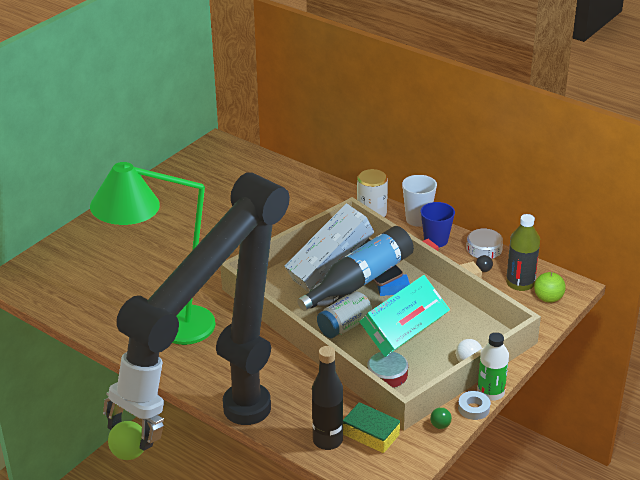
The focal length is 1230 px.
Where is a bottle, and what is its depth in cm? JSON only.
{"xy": [327, 403], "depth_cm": 233.5}
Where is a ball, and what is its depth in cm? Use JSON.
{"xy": [441, 418], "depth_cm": 242.6}
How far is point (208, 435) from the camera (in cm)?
351.6
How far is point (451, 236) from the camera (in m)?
2.974
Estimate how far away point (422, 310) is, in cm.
257.0
